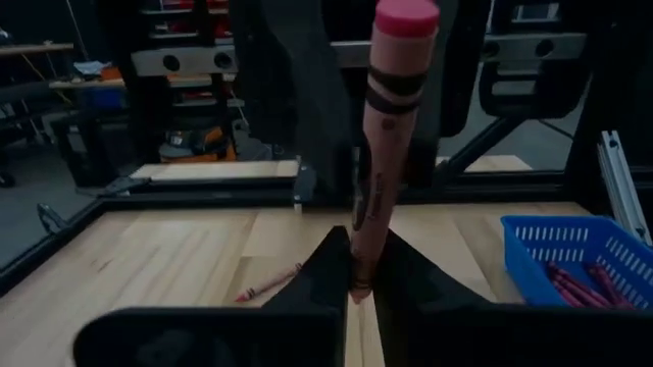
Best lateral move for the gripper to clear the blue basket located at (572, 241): left.
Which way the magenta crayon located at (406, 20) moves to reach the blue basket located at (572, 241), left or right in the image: right.
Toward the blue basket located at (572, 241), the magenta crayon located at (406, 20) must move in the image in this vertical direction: down.
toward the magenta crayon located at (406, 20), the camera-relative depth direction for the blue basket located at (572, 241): closer
